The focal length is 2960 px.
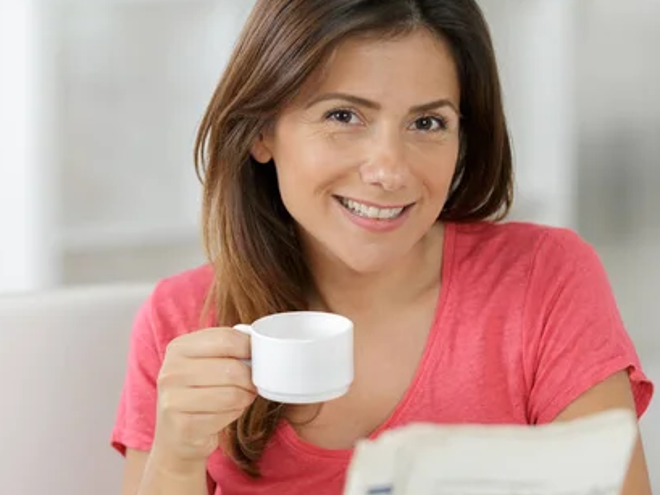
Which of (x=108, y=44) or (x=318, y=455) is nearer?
(x=318, y=455)

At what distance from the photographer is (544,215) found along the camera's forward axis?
656 centimetres

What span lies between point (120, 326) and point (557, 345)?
48 centimetres

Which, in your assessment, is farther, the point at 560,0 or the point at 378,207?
the point at 560,0

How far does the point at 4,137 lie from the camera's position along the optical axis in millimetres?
5557

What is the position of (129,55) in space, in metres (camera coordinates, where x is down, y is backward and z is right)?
(-0.38, -5.86, -0.40)

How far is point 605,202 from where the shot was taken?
23.0 feet

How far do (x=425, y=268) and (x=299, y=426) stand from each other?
0.87ft

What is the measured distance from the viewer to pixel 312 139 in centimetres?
280

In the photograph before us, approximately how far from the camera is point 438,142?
2.80 metres

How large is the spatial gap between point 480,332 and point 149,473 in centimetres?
41

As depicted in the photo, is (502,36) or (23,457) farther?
(502,36)

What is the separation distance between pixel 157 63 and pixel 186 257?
0.48 metres

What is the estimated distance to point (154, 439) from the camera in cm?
279

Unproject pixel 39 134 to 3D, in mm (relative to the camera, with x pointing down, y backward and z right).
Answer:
(-206, -5393, -529)

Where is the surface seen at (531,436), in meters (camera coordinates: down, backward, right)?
(0.11, -1.75, 0.12)

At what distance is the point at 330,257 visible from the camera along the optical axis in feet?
10.1

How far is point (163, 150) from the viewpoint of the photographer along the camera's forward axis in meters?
5.83

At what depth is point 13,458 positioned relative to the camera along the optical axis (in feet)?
9.53

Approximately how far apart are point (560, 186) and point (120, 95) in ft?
3.77

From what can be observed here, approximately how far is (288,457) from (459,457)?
112 centimetres
